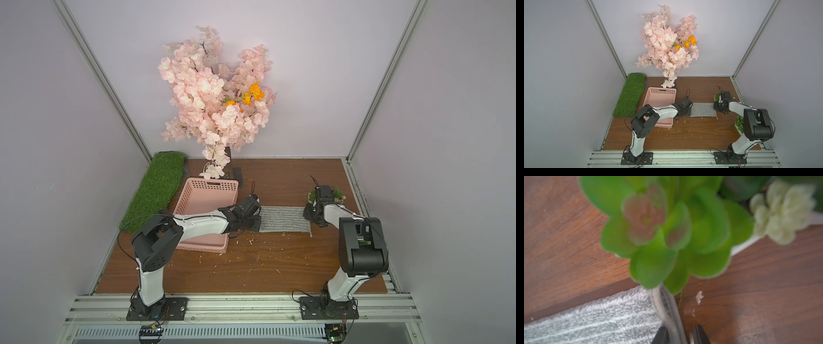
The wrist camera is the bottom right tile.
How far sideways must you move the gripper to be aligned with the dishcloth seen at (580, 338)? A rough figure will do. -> 105 mm to the left
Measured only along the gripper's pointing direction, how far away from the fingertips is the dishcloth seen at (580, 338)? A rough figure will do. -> About 16 mm
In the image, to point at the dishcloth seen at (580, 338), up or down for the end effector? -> Down
